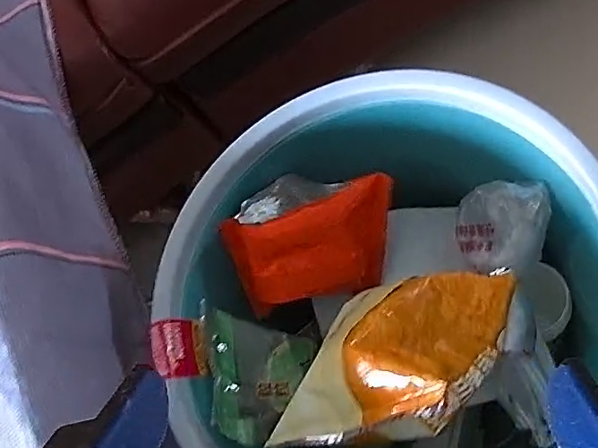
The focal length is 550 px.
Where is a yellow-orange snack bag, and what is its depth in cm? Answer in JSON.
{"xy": [420, 357], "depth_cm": 22.2}
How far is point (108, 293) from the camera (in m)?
0.288
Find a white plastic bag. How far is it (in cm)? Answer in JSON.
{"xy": [500, 220], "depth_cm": 29.1}
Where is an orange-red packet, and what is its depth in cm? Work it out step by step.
Location: (311, 249)
Edges: (237, 273), (387, 225)
Apparent size = √((387 − 237)² + (273 − 225)²) = 157 px
Physical size ≈ 8.5 cm
Distance = focal length × physical size ÷ apparent size = 550 × 8.5 ÷ 157 = 29.8 cm
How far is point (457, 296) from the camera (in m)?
0.263
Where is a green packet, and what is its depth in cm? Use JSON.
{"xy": [260, 370], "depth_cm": 28.1}
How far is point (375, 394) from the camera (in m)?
0.212
